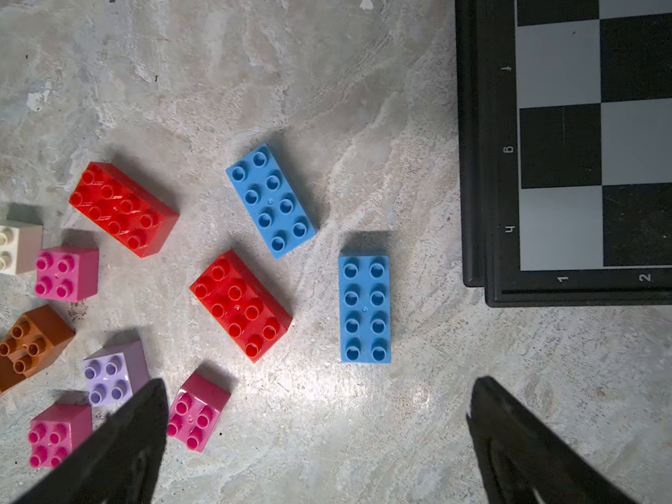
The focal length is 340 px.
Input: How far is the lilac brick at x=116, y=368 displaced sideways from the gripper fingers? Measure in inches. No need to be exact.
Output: 5 in to the left
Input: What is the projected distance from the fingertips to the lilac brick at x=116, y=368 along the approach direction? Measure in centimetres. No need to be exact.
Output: 9 cm
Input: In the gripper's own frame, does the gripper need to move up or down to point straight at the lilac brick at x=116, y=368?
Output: down
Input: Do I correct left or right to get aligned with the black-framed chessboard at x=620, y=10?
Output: right
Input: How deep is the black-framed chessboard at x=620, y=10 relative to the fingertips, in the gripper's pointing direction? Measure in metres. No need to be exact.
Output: 0.13 m
